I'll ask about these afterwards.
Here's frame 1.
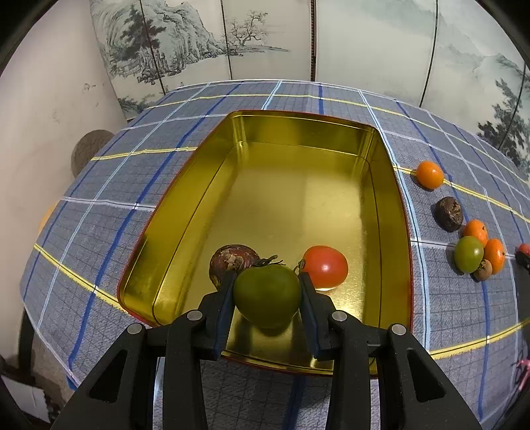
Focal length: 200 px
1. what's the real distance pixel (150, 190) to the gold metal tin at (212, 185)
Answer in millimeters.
86 millimeters
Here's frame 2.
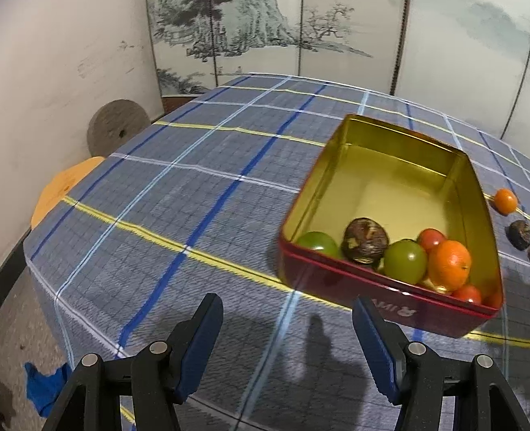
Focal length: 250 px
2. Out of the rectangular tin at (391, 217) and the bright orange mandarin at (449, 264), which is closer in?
The bright orange mandarin
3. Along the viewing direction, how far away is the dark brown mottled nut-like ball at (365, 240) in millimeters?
184 millimeters
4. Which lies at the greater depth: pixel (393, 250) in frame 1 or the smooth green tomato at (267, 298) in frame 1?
Pixel (393, 250) in frame 1
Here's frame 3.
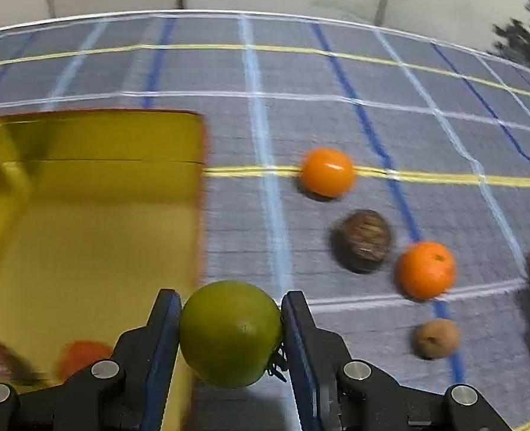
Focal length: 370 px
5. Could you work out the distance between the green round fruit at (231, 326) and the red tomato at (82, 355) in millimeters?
92 millimeters
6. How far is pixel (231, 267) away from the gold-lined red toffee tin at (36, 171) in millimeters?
172 millimeters
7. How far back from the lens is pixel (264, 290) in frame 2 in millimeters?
185 millimeters
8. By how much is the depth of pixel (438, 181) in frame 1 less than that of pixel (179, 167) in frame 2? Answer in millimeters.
128 millimeters
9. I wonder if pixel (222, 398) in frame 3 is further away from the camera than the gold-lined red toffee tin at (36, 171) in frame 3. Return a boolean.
False
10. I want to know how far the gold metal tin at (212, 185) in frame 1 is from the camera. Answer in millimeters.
209 millimeters
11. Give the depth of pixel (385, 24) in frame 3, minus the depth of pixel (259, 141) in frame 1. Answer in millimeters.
566 millimeters
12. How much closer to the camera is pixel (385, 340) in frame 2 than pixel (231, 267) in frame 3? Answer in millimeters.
148 millimeters
